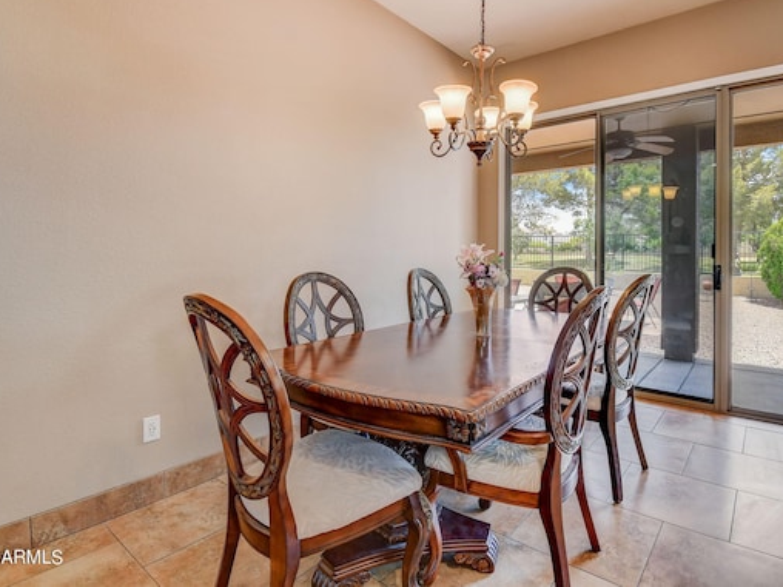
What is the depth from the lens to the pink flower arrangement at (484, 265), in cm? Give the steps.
Edges: (457, 265), (503, 265)
Real size across the view ≈ 21.8 cm
Size in the image = 503 − 457 = 46 px
Focal length ≈ 450 px
Depth = focal length × real size / size in the image = 450 × 21.8 / 46 = 213.3 cm
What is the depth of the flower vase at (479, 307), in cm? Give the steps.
Edges: (481, 285), (478, 336)
Real size across the view ≈ 25.0 cm
Size in the image = √((481 − 478)² + (336 − 285)²) = 51 px
Depth = focal length × real size / size in the image = 450 × 25.0 / 51 = 220.6 cm
